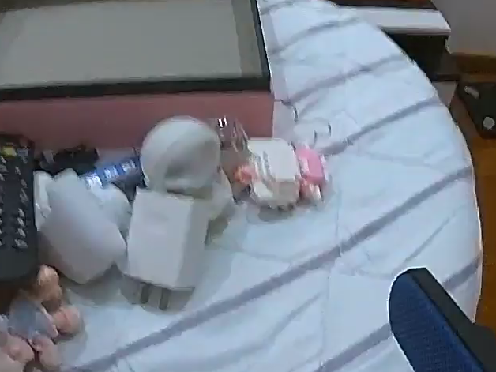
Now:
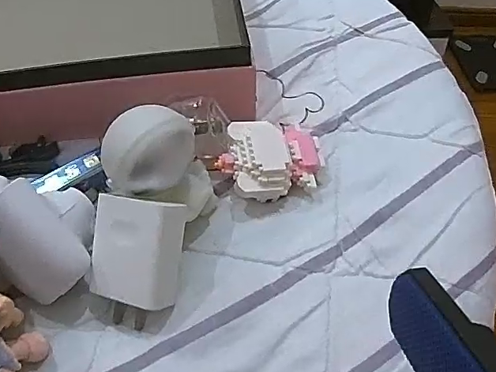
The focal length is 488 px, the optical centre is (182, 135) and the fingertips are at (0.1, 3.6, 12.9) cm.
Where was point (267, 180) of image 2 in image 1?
[279, 189]
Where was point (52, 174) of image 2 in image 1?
[92, 173]
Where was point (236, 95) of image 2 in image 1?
[256, 117]
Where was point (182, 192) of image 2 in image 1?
[208, 193]
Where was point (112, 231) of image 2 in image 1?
[147, 221]
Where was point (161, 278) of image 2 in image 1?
[187, 263]
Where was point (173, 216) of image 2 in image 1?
[199, 212]
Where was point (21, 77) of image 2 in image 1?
[65, 91]
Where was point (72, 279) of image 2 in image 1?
[107, 263]
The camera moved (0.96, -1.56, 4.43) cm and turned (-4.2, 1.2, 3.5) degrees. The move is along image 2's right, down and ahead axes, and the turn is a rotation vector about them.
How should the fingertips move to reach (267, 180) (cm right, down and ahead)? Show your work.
In image 1: (279, 189)
Lens distortion: small
Corrected for the turn = (279, 189) rotated by (4.2, -1.2, -3.5) degrees = (270, 147)
Disparity in y = 147 - 180 = -33 px
Pixels from centre = 147 - 135 = 12 px
Depth = (focal length × move down - pixels from centre × move ahead) / disparity = (488 × (-1.56) - 12 × 4.43) / (-33) = (-761.28 - 53.16) / (-33) = -814.44 / (-33) = 24.7 cm
Right of the camera = (x - centre x) × depth / focal length = (267 - 182) × 24.7 / 488 = 4.3 cm
Down from the camera = (y - centre y) × depth / focal length = (180 - 135) × 24.7 / 488 = 2.3 cm
From the fingertips = (right, down, depth) - fingertips = (4.3, 2.3, 24.7) - (0.1, 3.6, 12.9) = (4.2, -1.3, 11.8) cm
Would closing now pinch that exact spot? no
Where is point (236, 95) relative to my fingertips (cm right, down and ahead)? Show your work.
In image 1: (256, 117)
Lens distortion: small
Corrected for the turn = (256, 117) rotated by (4.2, -1.2, -3.5) degrees = (244, 77)
Disparity in y = 77 - 95 = -18 px
Pixels from centre = 77 - 135 = -58 px
Depth = (focal length × move down - pixels from centre × move ahead) / disparity = (488 × (-1.56) - (-58) × 4.43) / (-18) = (-761.28 - (-256.94)) / (-18) = -504.34 / (-18) = 28.0 cm
Right of the camera = (x - centre x) × depth / focal length = (236 - 182) × 28.0 / 488 = 3.1 cm
Down from the camera = (y - centre y) × depth / focal length = (95 - 135) × 28.0 / 488 = -2.3 cm
From the fingertips = (right, down, depth) - fingertips = (3.1, -2.3, 28.0) - (0.1, 3.6, 12.9) = (3.0, -5.9, 15.1) cm
Would closing now pinch that exact spot? no
